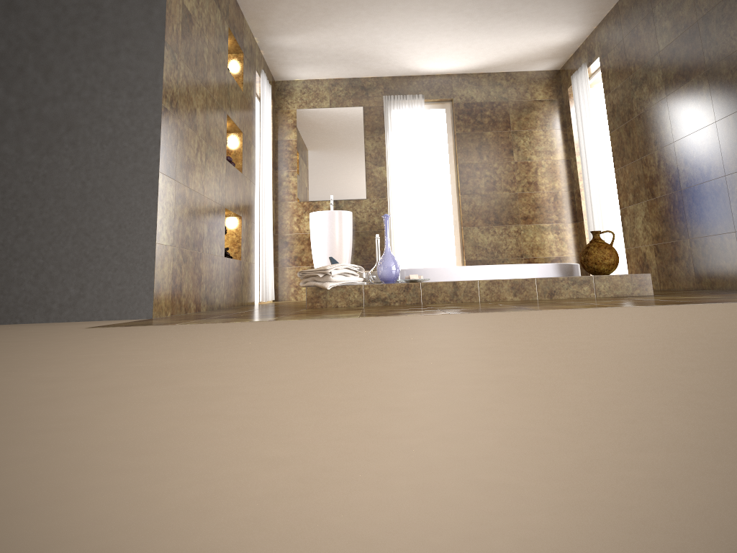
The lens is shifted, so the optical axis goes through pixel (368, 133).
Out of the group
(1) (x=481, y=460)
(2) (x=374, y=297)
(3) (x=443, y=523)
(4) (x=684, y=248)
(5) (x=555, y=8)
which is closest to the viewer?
(3) (x=443, y=523)

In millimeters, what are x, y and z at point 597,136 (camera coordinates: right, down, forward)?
(2506, 34, 6820)

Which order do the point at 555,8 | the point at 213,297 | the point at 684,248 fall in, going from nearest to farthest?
1. the point at 213,297
2. the point at 684,248
3. the point at 555,8

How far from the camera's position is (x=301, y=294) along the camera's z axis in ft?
22.0

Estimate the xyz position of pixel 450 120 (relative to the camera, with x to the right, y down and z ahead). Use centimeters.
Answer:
(95, -15, 726)

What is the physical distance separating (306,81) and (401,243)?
2163 millimetres

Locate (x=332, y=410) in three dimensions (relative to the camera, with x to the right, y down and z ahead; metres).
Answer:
(-0.03, 0.25, 0.55)

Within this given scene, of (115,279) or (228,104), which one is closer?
(115,279)

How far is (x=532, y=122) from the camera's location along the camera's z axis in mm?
7143

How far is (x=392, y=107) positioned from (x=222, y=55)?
114 inches

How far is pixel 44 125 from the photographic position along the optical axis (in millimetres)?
3209

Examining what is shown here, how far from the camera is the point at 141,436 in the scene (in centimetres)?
48

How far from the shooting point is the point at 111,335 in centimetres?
180

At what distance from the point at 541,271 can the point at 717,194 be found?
132cm

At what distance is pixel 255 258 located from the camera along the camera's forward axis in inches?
259

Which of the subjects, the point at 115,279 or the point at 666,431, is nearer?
the point at 666,431

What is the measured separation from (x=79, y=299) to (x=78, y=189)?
54cm

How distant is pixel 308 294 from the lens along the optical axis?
3595mm

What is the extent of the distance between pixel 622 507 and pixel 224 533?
0.60 feet

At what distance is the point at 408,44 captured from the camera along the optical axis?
6.35 m

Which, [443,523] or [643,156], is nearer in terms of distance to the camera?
[443,523]

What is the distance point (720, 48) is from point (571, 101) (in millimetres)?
3012

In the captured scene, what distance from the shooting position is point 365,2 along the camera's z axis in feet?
17.7
